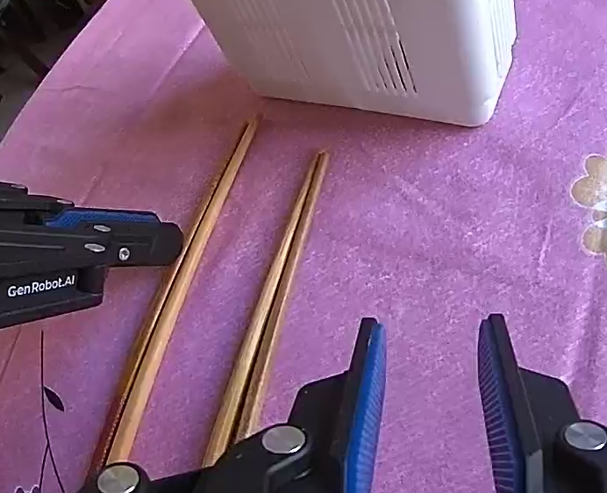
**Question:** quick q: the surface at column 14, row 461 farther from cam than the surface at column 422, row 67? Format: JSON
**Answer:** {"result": true}

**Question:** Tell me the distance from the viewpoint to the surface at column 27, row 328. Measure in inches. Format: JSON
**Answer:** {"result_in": 10.8}

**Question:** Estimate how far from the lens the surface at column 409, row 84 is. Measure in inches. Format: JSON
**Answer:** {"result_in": 8.4}

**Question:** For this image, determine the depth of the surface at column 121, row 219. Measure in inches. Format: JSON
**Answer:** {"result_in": 8.9}

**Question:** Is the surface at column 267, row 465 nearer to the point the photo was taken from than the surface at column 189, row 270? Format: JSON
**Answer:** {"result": true}

